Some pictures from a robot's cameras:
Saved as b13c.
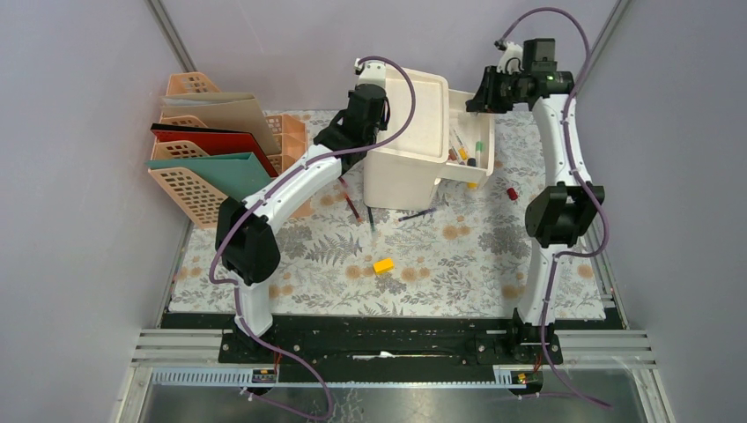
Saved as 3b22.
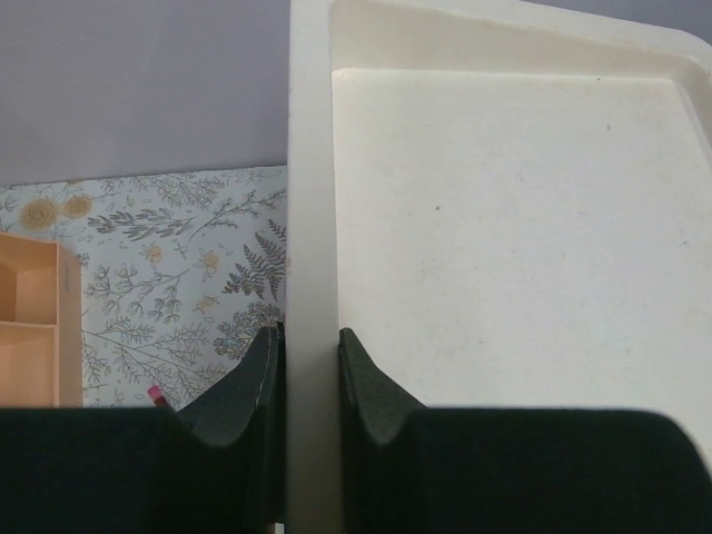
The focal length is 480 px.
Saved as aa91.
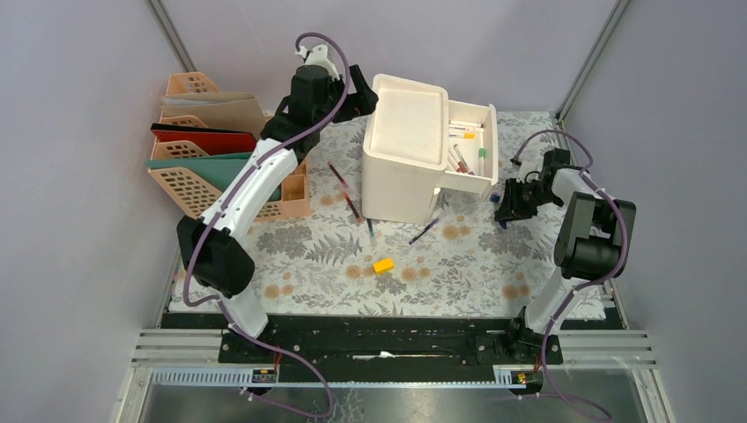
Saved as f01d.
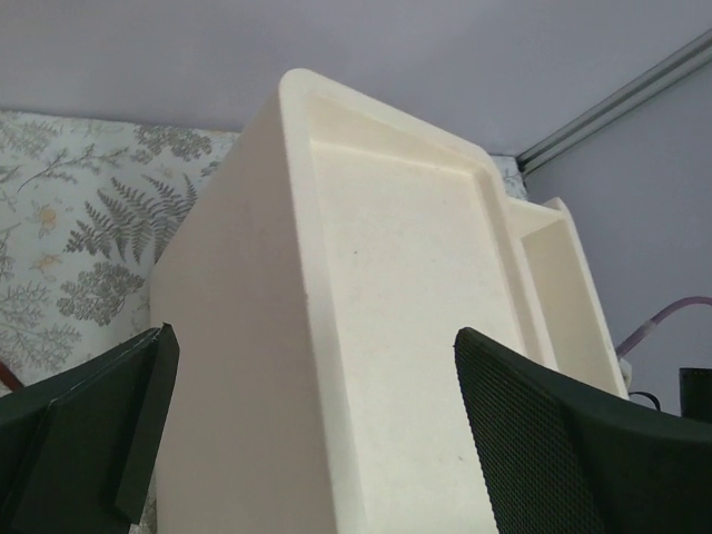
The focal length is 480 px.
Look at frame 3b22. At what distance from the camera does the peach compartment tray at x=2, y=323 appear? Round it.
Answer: 36 cm
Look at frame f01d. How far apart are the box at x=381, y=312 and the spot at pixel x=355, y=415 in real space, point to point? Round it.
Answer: 6 cm
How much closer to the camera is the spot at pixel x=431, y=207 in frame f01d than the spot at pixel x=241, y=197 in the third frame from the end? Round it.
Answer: 18 cm
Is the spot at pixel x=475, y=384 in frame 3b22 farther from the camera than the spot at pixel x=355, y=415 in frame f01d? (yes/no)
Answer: no
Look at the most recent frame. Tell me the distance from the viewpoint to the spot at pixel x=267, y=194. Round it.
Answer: 23 cm
